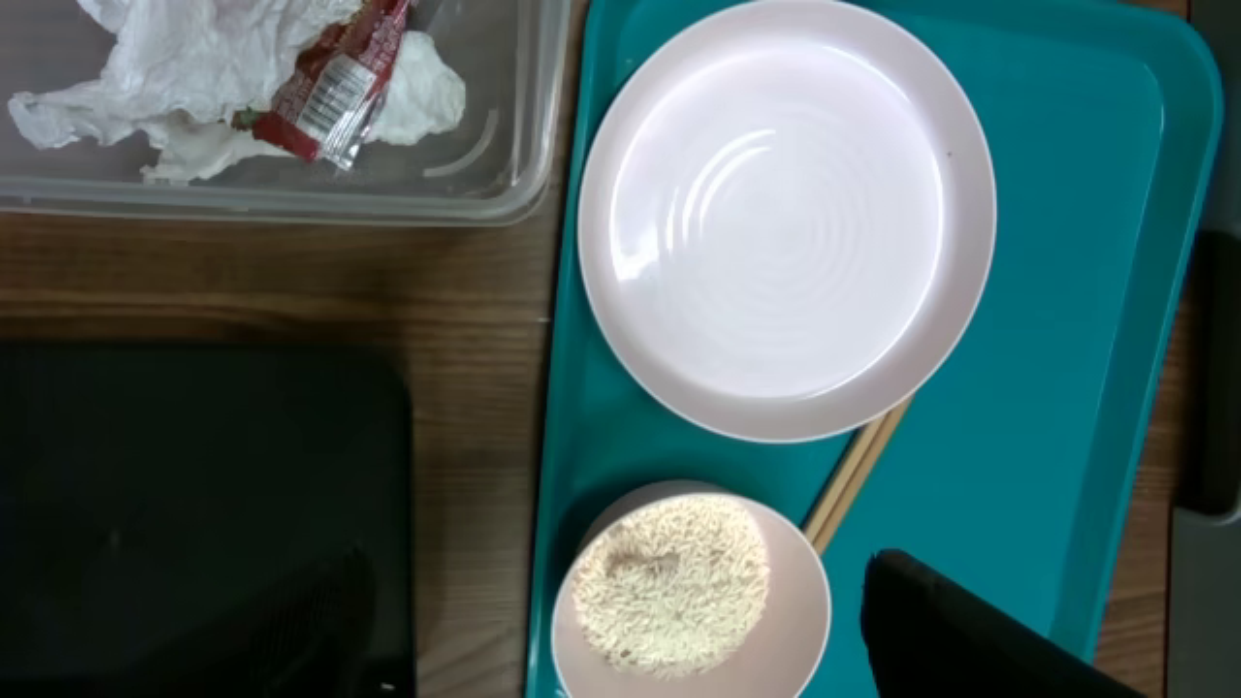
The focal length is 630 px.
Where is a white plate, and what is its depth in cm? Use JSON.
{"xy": [786, 216], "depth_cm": 28.2}
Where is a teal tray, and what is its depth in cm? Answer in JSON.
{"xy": [1001, 481], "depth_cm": 32.7}
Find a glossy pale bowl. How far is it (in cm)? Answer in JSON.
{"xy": [768, 669], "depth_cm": 28.8}
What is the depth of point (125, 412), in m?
0.256
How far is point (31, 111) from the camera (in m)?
0.161
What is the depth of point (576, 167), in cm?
25.6
